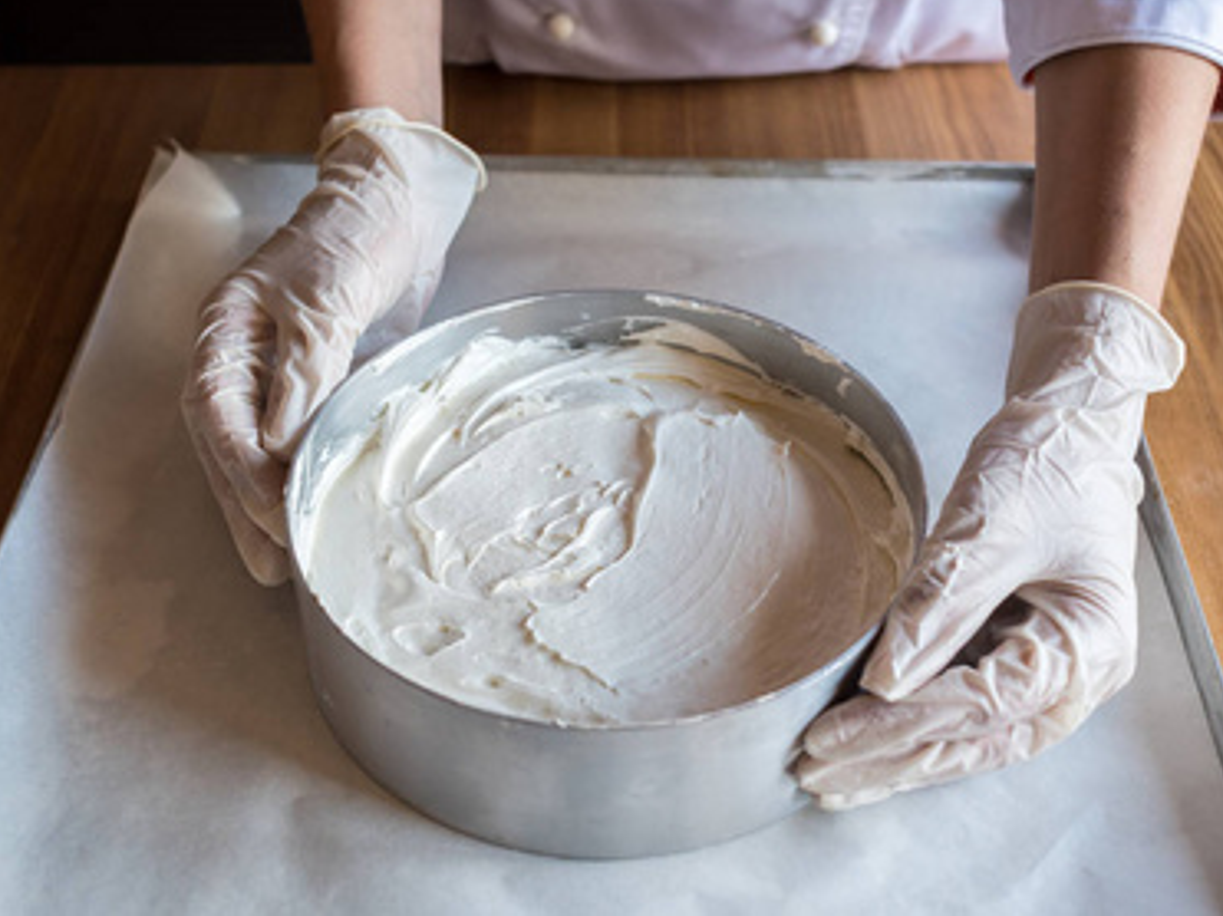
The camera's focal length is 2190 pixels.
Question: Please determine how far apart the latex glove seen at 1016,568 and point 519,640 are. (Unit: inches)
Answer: 7.4 in.

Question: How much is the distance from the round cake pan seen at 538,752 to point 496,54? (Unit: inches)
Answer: 18.9 in.

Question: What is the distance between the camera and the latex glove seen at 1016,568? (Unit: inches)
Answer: 32.1 in.

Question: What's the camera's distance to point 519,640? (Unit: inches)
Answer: 31.9 in.

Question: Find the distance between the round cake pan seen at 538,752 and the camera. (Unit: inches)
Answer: 29.6 in.

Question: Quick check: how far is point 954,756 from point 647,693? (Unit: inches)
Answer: 4.5 in.

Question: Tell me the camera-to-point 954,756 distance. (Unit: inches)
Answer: 31.6 in.

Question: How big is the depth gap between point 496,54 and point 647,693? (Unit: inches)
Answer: 12.8 in.

